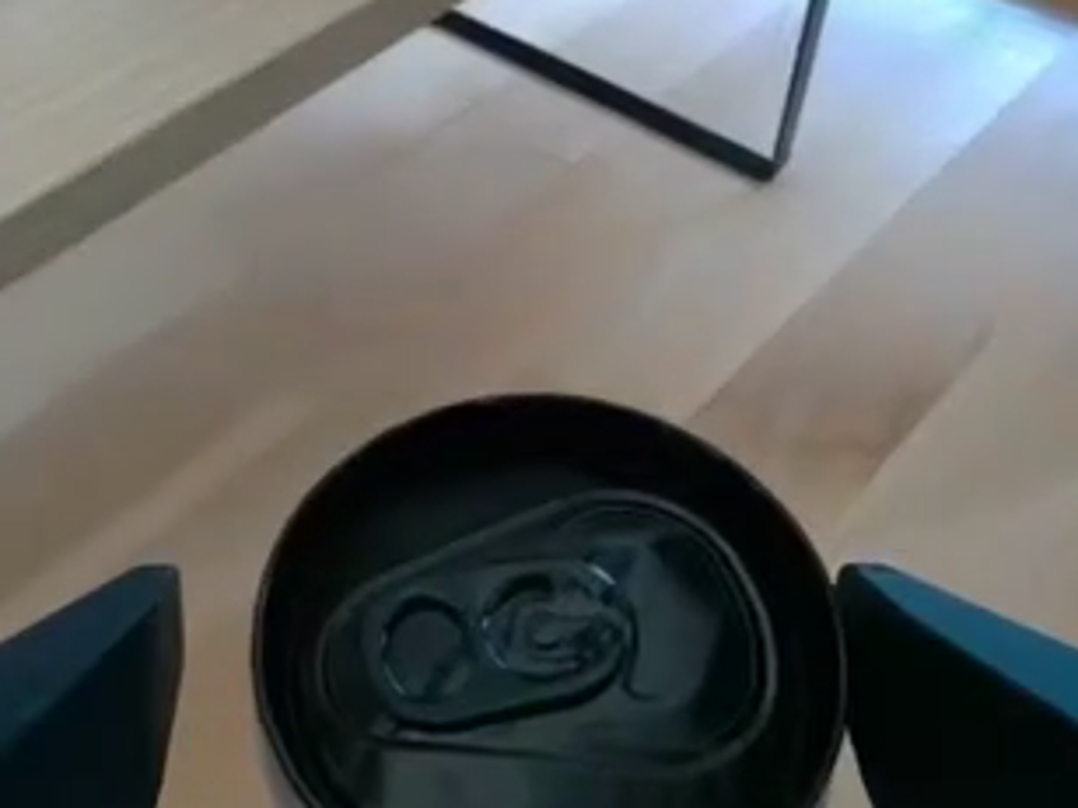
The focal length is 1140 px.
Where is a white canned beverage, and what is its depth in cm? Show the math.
Location: (547, 652)
Opposite edges: (260, 713), (845, 713)
Size in pixels = 845 - 260 = 585 px
Real size ≈ 5.1 cm
Distance from the camera = focal length × real size / size in pixels = 1140 × 5.1 / 585 = 9.9 cm
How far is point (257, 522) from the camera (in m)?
0.30
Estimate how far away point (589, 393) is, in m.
0.32
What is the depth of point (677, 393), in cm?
32.1
